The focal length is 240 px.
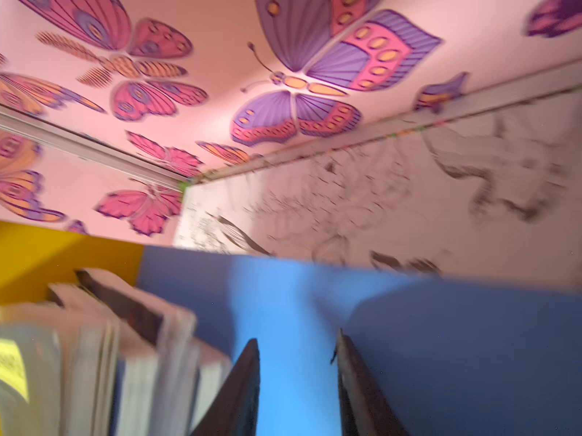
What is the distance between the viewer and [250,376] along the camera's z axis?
0.08m

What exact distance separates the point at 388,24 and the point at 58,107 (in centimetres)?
50.2

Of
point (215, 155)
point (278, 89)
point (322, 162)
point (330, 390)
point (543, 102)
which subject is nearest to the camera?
point (330, 390)

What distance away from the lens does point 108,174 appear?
21.83 inches

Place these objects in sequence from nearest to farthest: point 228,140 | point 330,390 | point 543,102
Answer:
point 330,390
point 543,102
point 228,140

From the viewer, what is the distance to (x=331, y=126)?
1.084 feet

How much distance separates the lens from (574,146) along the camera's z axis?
0.17 meters

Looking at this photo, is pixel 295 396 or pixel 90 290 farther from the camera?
pixel 90 290

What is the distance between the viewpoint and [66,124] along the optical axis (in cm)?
46.1

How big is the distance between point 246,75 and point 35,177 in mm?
486

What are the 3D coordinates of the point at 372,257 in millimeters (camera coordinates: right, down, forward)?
(83, 37, 247)

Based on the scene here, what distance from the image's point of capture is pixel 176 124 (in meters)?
0.40

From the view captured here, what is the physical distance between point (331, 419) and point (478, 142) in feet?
0.76

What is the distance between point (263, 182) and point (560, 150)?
0.33 meters

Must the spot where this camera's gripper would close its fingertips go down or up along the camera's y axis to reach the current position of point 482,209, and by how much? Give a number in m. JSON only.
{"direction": "up", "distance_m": 0.055}

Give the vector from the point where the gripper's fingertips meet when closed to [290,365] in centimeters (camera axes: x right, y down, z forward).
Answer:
(-0.2, 1.5, 1.9)

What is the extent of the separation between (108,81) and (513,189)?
1.511 feet

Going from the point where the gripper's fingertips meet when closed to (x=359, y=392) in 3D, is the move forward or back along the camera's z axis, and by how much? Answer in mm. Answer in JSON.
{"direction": "back", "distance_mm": 27}

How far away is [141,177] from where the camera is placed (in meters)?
0.59

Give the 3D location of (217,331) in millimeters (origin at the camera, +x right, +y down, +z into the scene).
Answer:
(-45, 66, 155)

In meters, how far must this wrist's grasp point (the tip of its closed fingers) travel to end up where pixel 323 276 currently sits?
0.03

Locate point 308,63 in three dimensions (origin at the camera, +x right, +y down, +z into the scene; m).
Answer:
(0.018, -0.145, 0.242)

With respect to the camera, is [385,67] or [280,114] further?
[280,114]

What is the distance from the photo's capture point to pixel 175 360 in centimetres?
11.6

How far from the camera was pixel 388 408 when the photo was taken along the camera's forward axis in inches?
2.47

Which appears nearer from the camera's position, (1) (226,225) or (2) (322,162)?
(2) (322,162)

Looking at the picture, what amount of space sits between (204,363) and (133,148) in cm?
52.7
